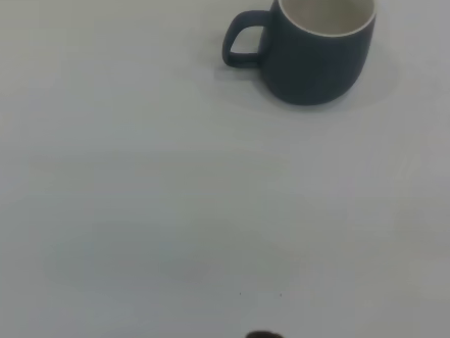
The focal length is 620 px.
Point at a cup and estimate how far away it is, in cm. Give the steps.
Pixel: (318, 23)
Edges: (223, 42), (369, 42)
Apparent size = 369 - 223 = 146 px
Actual size ≈ 12.5 cm
Depth = focal length * actual size / apparent size = 620 * 12.5 / 146 = 53.1 cm
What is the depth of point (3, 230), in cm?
51.8
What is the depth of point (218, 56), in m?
0.60
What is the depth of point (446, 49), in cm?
60.7
